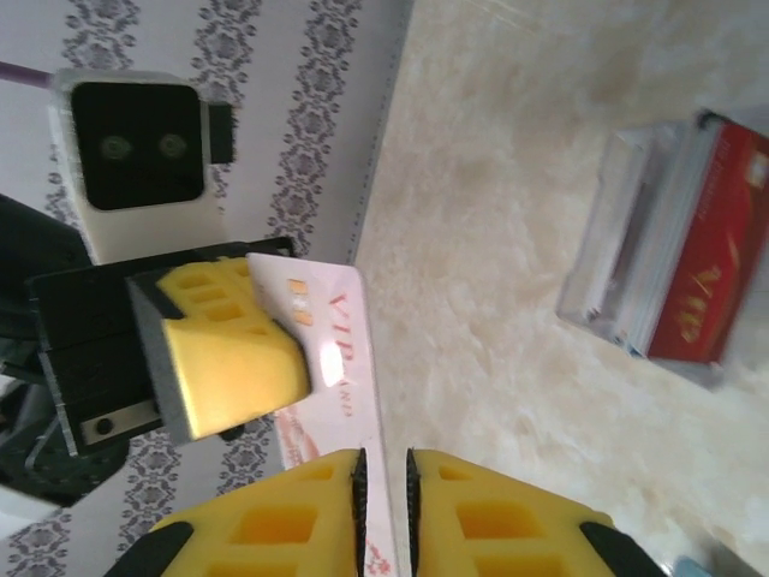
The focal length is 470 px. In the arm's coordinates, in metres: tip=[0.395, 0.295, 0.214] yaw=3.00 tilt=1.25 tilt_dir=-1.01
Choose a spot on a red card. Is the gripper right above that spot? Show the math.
Red card: pixel (709, 265)
Spot straight below the gripper: right of the picture
Offset right in the picture ≈ 0.004 m
Offset up in the picture ≈ 0.070 m
Picture right, in the arm's axes = (cos(yaw), sin(yaw)) = (cos(3.00), sin(3.00)) = (-0.990, 0.141)
Picture up, in the arm's axes = (-sin(yaw), cos(yaw)) = (-0.141, -0.990)
Move = offset right × picture right + offset up × picture up = 0.004 × (-0.990, 0.141) + 0.070 × (-0.141, -0.990) = (-0.014, -0.069) m
Goal = tip + move = (0.395, 0.295) + (-0.014, -0.069) = (0.381, 0.226) m
Length of the move = √((-0.014)² + (-0.069)²) = 0.070 m
Lined up (within 0.02 m)? 0.070 ≥ 0.02, so no
